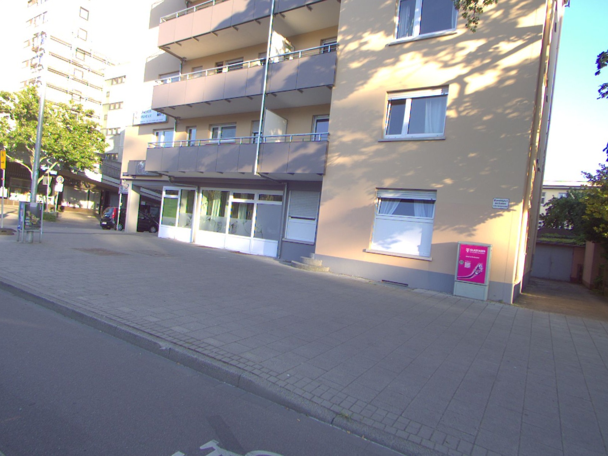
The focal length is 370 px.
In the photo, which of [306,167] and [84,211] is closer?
[306,167]

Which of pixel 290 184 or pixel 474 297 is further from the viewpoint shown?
pixel 290 184

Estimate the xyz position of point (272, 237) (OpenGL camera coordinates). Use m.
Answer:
(-1.28, -0.38, -15.24)

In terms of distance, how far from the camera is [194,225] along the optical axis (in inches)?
695

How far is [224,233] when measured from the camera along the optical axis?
16.7 m

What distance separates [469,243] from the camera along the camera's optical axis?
372 inches

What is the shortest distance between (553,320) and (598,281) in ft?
42.7

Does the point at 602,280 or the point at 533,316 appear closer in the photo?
the point at 533,316

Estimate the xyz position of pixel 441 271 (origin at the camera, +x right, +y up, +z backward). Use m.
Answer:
(3.68, -1.12, -10.08)

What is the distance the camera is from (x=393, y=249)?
11.0 m

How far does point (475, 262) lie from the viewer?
9.28m

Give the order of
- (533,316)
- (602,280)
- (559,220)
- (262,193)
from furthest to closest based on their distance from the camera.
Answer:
(559,220) → (602,280) → (262,193) → (533,316)

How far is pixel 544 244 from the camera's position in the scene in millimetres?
25620

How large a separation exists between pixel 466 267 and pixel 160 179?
15254 mm

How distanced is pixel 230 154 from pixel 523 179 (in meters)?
9.66

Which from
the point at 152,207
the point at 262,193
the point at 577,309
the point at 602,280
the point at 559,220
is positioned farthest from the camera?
the point at 152,207

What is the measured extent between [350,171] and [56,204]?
40913 mm

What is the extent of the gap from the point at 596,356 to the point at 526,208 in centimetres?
475

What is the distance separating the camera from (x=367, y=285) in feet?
32.6

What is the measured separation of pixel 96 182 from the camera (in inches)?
1519

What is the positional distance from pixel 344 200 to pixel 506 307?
5226 mm

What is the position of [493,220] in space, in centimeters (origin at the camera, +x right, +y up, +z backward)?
(472, 19, -947)

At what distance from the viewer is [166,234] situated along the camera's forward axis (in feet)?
61.9
